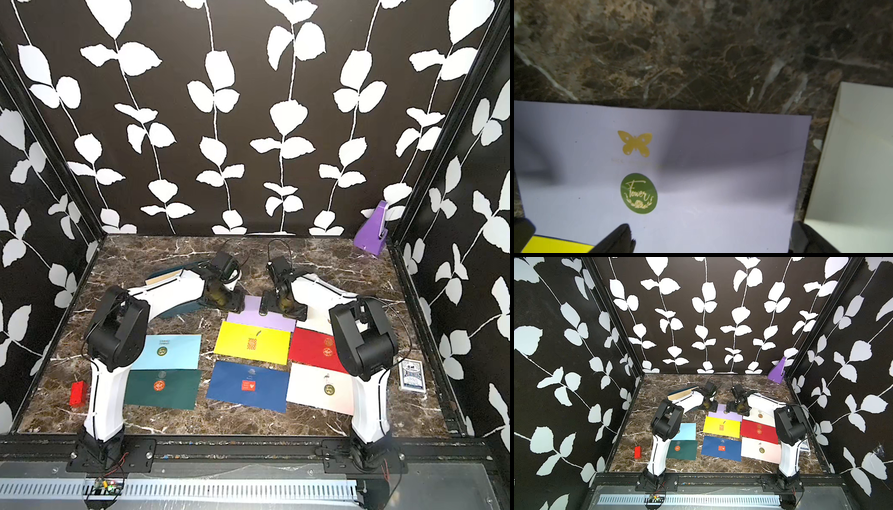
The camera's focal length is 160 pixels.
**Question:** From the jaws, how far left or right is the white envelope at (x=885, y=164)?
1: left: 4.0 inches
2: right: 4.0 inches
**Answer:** 2

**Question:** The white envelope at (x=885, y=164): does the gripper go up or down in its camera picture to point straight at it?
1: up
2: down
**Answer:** 1

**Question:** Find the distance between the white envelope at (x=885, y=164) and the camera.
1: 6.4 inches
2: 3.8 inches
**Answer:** 2

